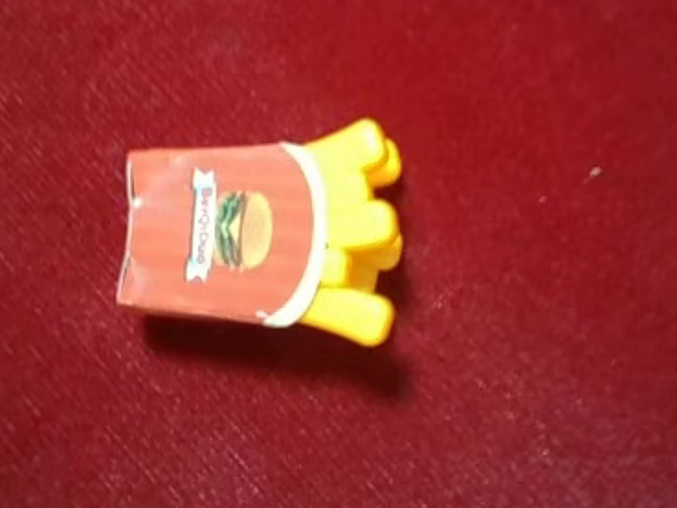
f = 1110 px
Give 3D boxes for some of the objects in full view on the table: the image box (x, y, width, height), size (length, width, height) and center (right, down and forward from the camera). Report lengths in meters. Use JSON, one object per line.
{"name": "toy french fries", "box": [117, 119, 287, 228], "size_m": [0.063, 0.047, 0.034], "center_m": [-0.017, -0.005, 0.267]}

